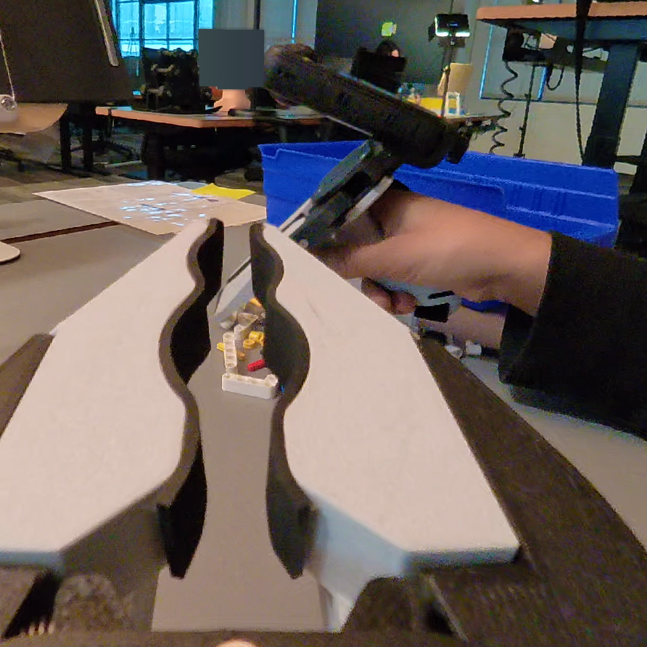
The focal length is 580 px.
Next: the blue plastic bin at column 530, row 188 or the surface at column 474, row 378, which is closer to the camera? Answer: the surface at column 474, row 378
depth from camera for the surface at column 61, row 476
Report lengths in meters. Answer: 0.070m
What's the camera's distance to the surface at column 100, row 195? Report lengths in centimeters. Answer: 78.1cm
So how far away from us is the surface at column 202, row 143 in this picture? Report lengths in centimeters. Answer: 272.9cm
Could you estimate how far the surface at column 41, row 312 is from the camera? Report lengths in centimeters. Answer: 40.5cm
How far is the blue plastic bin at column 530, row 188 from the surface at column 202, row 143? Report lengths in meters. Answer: 2.369m
